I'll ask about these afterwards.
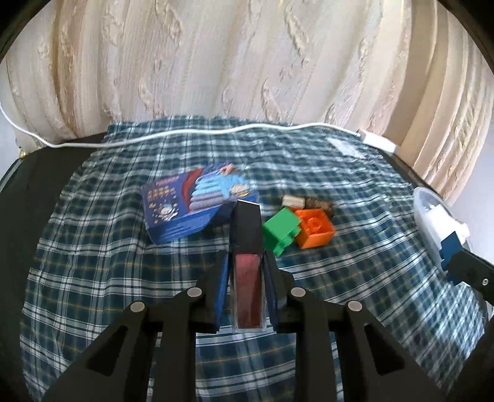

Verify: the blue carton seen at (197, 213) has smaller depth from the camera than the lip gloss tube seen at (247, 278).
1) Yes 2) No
2

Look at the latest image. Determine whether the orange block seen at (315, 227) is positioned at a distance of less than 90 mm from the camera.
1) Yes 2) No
2

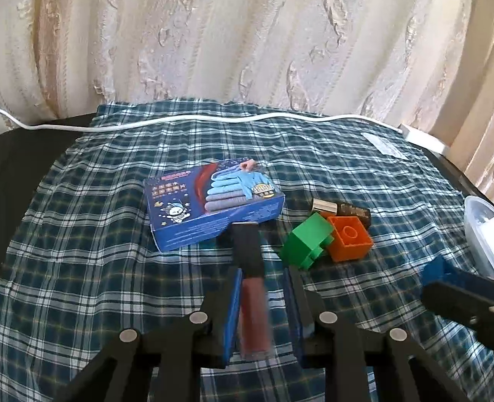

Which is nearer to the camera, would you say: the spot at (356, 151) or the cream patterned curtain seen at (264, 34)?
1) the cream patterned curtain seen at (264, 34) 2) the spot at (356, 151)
1

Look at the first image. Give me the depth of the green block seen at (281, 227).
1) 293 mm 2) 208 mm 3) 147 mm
3

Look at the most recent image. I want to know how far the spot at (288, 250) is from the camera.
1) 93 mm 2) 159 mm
2

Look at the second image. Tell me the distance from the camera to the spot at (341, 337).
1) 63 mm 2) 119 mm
1

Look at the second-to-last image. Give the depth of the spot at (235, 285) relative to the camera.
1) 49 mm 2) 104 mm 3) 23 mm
2

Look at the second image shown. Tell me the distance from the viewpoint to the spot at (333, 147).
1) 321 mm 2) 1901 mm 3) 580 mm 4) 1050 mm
1

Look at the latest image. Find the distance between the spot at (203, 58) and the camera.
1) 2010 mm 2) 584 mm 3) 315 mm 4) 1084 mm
3

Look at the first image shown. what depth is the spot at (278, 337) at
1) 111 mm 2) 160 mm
1

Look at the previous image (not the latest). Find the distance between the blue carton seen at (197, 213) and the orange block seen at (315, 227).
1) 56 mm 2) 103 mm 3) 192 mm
2

